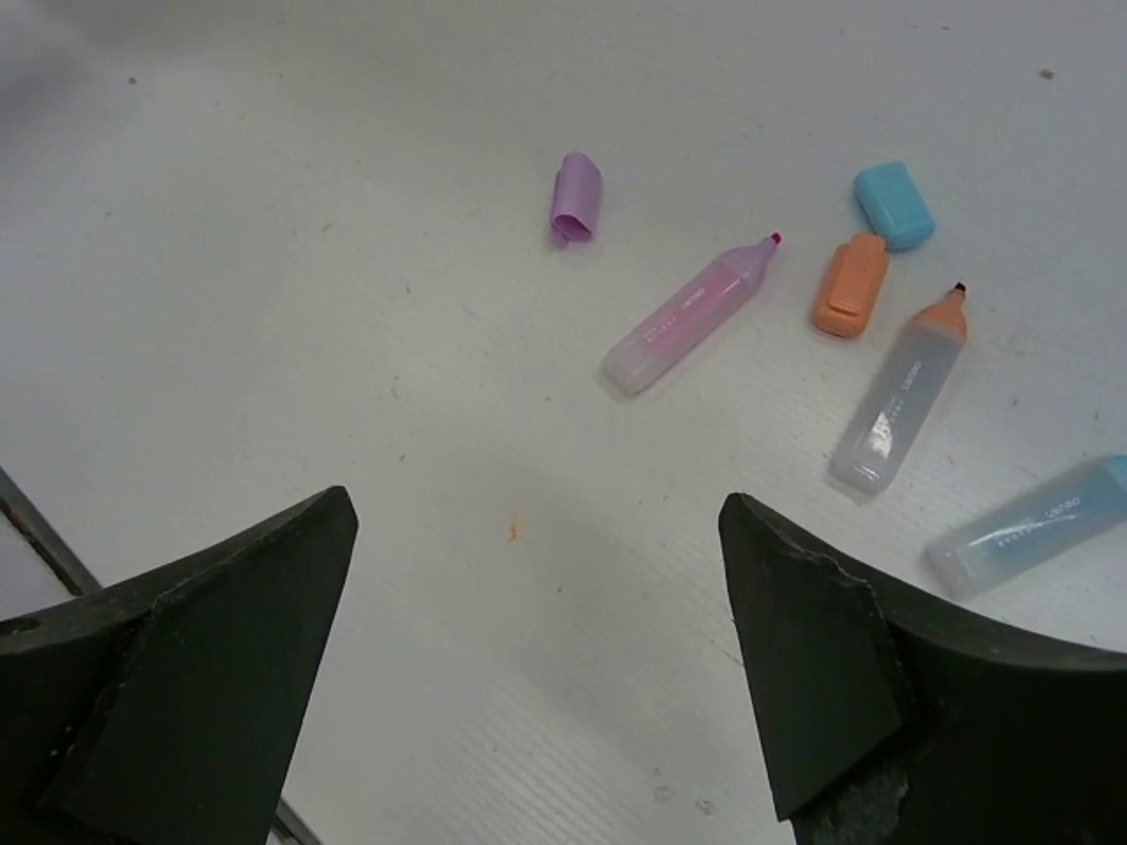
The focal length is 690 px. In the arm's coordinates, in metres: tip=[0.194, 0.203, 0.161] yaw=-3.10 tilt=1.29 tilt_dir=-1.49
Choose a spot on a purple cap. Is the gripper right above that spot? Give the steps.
Purple cap: at (576, 201)
Spot straight below the gripper: (604, 611)
Gap right in the image ~ -0.007 m
Gap up in the image ~ 0.188 m
Image right, in the arm's axes = (cos(yaw), sin(yaw)) = (cos(-3.10), sin(-3.10)) = (-0.999, -0.042)
Image up, in the arm's axes = (-sin(yaw), cos(yaw)) = (0.042, -0.999)
Move = gap right * image right + gap up * image up = -0.007 * (-0.999, -0.042) + 0.188 * (0.042, -0.999) = (0.015, -0.188) m
New position = tip + move = (0.194, 0.203) + (0.015, -0.188) = (0.209, 0.015) m
Distance to move = sqrt(0.015**2 + (-0.188)**2) = 0.189 m
Lined up (within 0.02 m)? 0.189 >= 0.02, so no
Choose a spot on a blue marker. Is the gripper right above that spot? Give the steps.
Blue marker: at (1082, 502)
Spot straight below the gripper: (604, 611)
Gap right in the image ~ 0.184 m
Gap up in the image ~ 0.034 m
Image right, in the arm's axes = (cos(yaw), sin(yaw)) = (cos(-3.10), sin(-3.10)) = (-0.999, -0.042)
Image up, in the arm's axes = (-sin(yaw), cos(yaw)) = (0.042, -0.999)
Move = gap right * image right + gap up * image up = 0.184 * (-0.999, -0.042) + 0.034 * (0.042, -0.999) = (-0.182, -0.042) m
New position = tip + move = (0.194, 0.203) + (-0.182, -0.042) = (0.012, 0.161) m
Distance to move = sqrt((-0.182)**2 + (-0.042)**2) = 0.187 m
Lined up (within 0.02 m)? 0.187 >= 0.02, so no
